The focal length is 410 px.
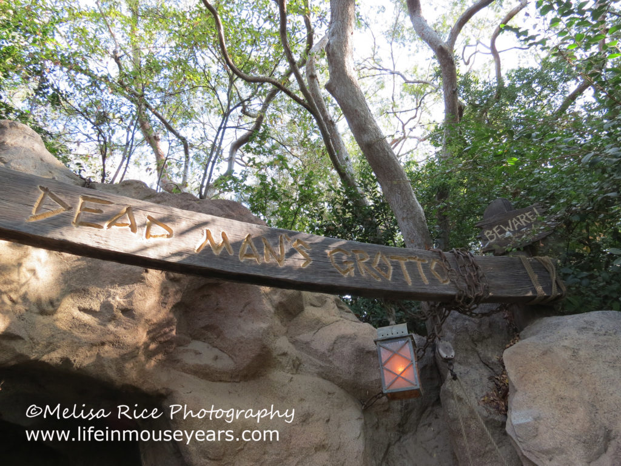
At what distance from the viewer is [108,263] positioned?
12.1 feet

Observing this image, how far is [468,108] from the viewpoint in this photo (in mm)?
9047

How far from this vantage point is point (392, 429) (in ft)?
13.1

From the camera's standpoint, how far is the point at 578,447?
9.37 ft

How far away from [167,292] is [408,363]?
7.16 feet

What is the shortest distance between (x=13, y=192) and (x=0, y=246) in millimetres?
1271

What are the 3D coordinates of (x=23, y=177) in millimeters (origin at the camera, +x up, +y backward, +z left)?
(321, -2398, 1662)

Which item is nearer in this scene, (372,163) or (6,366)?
(6,366)

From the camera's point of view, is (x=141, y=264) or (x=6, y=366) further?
(x=6, y=366)

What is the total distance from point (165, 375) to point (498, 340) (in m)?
3.24

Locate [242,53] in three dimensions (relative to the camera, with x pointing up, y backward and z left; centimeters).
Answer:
(324, -750, 123)

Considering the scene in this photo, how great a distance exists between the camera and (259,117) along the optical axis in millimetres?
8242

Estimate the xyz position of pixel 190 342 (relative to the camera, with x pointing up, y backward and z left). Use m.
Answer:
(-1.00, -3.80, 1.10)

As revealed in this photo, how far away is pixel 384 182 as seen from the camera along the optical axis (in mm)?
5406

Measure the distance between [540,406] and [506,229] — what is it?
67.5 inches

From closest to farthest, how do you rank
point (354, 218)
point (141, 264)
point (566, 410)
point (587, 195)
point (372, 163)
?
point (141, 264)
point (566, 410)
point (587, 195)
point (372, 163)
point (354, 218)

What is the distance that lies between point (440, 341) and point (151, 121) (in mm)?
7378

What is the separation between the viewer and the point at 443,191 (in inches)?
248

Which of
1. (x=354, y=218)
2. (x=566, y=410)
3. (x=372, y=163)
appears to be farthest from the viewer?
(x=354, y=218)

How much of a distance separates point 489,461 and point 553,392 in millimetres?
871

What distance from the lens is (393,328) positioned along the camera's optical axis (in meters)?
3.33

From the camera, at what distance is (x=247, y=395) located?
362 centimetres

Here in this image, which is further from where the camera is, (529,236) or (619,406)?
(529,236)
